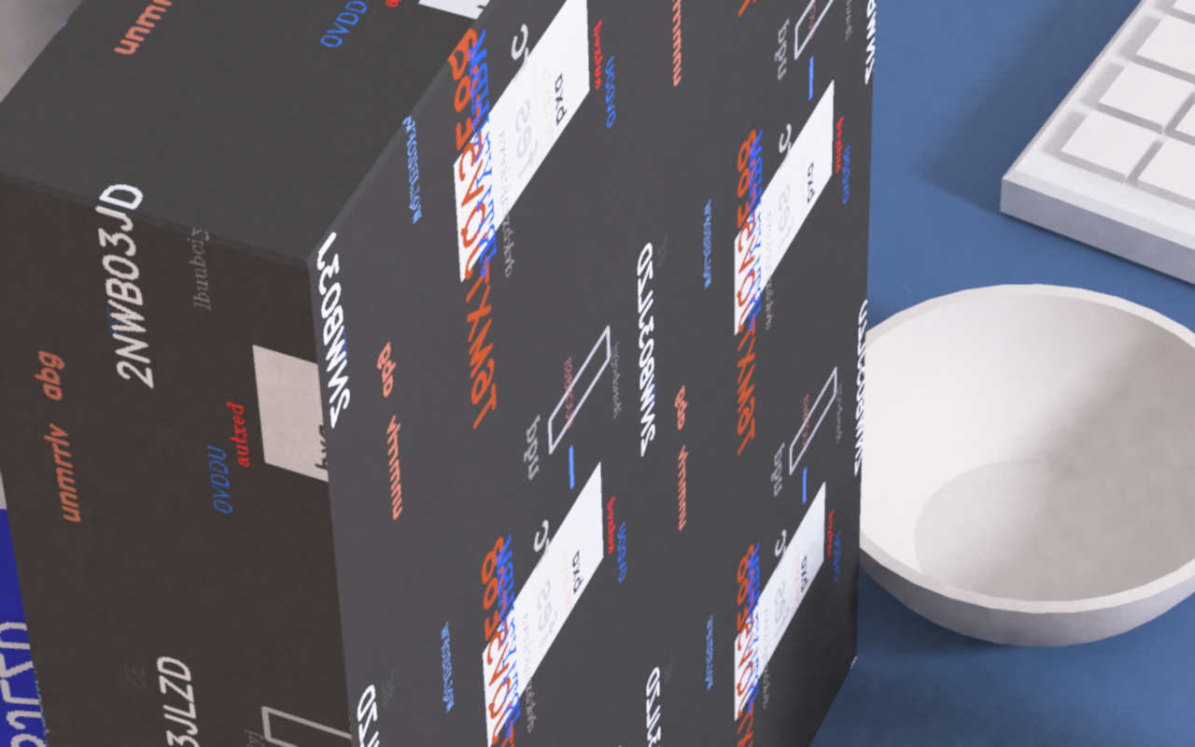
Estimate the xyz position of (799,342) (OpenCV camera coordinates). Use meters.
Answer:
(0.036, -0.006, 0.805)

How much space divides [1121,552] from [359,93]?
14.38 inches

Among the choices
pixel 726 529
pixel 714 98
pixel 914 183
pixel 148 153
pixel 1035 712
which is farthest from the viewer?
pixel 914 183

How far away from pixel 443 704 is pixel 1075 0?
1.417 feet

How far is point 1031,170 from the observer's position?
99.7 cm

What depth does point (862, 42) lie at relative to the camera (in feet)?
2.588

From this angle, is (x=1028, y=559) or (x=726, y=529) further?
(x=1028, y=559)

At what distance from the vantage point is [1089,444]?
0.945 m

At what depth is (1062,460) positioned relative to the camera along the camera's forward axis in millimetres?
946

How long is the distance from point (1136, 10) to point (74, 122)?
48.5 centimetres

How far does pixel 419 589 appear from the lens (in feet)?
2.130

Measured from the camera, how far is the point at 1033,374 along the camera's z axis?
37.27 inches

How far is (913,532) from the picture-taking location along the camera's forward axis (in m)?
0.932

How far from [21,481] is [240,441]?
0.141 feet

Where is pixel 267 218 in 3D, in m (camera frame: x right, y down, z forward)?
(-0.043, -0.020, 0.581)

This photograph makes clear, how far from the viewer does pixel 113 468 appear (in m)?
0.620

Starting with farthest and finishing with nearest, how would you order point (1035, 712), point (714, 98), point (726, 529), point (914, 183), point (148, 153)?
point (914, 183)
point (1035, 712)
point (726, 529)
point (714, 98)
point (148, 153)

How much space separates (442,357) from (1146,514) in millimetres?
333

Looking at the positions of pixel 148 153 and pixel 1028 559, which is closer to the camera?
pixel 148 153

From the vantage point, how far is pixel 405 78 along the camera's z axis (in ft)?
1.969

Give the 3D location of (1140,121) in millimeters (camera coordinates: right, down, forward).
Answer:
(122, -57, 1005)

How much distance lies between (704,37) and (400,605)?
0.114 meters

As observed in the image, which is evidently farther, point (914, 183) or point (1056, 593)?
point (914, 183)
